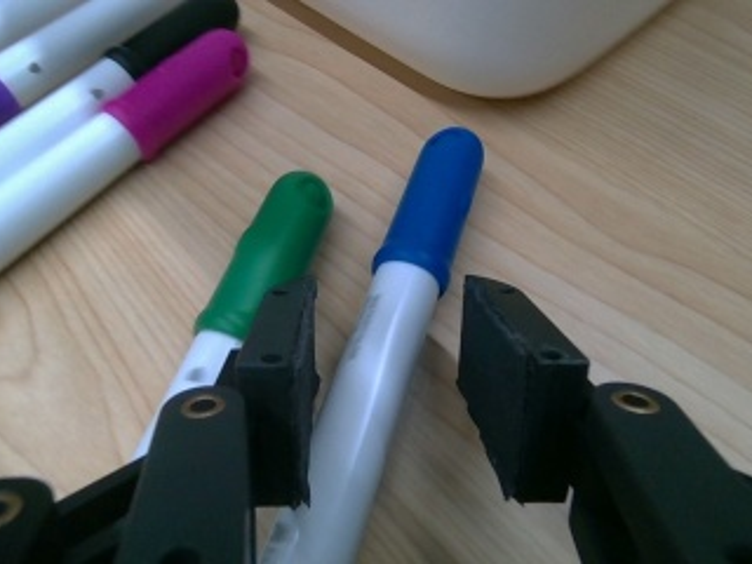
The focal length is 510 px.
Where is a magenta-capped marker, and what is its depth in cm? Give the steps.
Pixel: (200, 76)
Edge pixels: (164, 63), (204, 112)
Span in pixels = √((204 - 164)² + (112 - 63)²) = 63 px
Real span ≈ 1.7 cm
Depth = focal length × real span / span in pixels = 510 × 1.7 / 63 = 13.8 cm
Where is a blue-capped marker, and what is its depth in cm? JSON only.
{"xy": [318, 532], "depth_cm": 7.4}
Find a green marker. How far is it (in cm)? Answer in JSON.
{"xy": [280, 240], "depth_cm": 10.0}
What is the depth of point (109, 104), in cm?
13.5
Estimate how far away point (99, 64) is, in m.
0.145
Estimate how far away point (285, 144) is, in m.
0.147
